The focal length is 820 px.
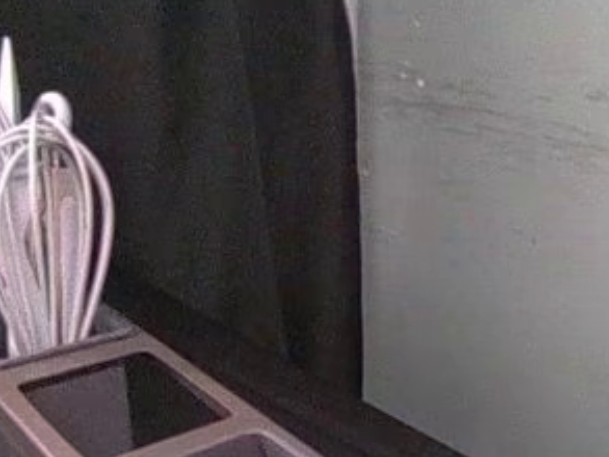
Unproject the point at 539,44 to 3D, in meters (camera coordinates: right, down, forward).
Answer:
(0.218, -0.171, 0.754)

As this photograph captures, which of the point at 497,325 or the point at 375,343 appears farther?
the point at 375,343

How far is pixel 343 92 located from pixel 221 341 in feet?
1.183

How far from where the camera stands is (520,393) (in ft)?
2.813

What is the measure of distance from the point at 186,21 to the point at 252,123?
126 millimetres

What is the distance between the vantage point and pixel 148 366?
297 mm

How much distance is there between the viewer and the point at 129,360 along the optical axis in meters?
0.300

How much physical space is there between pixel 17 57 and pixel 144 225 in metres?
0.213

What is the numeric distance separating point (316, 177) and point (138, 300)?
0.266m

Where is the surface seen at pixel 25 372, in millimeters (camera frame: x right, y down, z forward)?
(-91, 49, 286)

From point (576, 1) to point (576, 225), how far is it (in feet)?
0.666

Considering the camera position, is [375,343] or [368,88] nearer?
[368,88]

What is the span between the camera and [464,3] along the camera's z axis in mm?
816

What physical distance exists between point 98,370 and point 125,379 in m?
0.011

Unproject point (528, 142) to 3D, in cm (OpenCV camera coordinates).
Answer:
(21.8, -8.4, 78.4)

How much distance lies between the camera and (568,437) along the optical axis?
81.6 cm

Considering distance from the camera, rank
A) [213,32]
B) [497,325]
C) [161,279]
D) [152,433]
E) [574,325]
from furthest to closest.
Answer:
[161,279], [213,32], [497,325], [574,325], [152,433]

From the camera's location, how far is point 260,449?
0.800ft

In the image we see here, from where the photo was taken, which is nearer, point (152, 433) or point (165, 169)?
point (152, 433)

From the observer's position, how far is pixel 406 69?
89.7cm

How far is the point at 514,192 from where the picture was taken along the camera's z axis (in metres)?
0.810

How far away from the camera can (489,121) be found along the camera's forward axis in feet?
2.691

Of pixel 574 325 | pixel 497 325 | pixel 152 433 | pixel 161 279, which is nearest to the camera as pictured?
pixel 152 433
